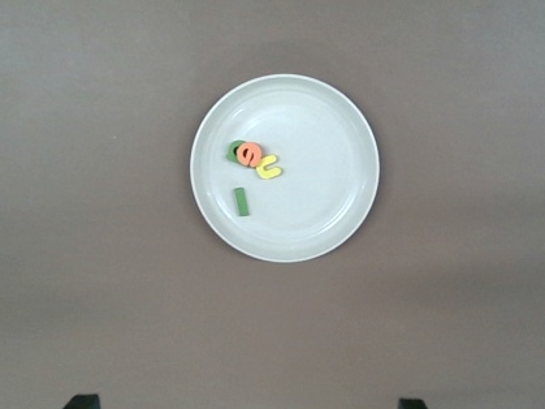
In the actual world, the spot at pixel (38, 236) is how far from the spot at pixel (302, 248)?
Close to 30.4 cm.
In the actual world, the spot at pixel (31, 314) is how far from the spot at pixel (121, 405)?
Close to 15.7 cm.
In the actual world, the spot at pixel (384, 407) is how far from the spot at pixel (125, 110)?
Close to 46.1 cm.
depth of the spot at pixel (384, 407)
The depth is 60.3 cm.
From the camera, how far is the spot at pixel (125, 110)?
Maybe 55.2 cm.
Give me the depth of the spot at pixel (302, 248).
Maybe 55.5 cm.
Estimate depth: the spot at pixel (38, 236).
Its depth is about 58.3 cm.
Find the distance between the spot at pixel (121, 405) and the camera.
I'd estimate 62.1 cm.
